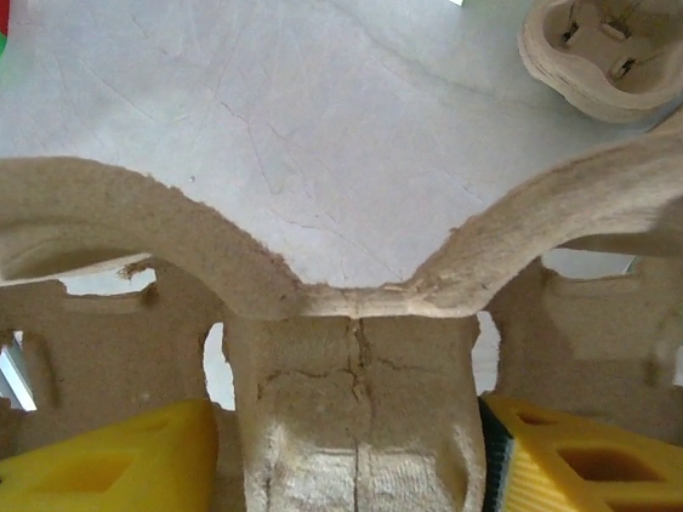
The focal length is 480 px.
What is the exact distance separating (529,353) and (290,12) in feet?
1.165

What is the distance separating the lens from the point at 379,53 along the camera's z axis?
0.363 meters

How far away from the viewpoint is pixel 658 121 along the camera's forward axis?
0.325 metres

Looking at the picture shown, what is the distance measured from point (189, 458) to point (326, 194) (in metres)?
0.286

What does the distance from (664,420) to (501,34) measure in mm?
330

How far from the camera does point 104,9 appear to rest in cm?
38.3

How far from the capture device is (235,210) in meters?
0.353

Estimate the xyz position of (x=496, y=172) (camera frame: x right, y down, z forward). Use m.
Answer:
(0.112, -0.060, 0.345)

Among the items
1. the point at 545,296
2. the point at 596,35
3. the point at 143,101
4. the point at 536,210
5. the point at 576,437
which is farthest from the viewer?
the point at 143,101

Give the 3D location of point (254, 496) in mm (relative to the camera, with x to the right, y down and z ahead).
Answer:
(-12, 34, 67)

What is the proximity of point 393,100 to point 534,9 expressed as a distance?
109 millimetres

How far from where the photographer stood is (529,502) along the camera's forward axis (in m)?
0.064

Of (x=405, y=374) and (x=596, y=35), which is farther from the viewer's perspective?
(x=596, y=35)

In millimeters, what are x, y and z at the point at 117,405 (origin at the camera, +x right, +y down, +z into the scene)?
(-47, 32, 100)

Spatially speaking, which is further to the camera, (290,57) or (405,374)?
(290,57)

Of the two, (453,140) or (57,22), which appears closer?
(453,140)

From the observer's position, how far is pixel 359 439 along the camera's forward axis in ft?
0.207

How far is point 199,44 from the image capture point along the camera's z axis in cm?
37.4

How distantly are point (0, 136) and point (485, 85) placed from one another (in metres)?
0.384

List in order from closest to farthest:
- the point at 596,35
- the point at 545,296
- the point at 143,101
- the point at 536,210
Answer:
the point at 536,210 → the point at 545,296 → the point at 596,35 → the point at 143,101

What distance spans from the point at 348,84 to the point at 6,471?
13.42 inches

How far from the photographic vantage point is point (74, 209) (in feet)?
0.178

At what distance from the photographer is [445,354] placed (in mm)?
65
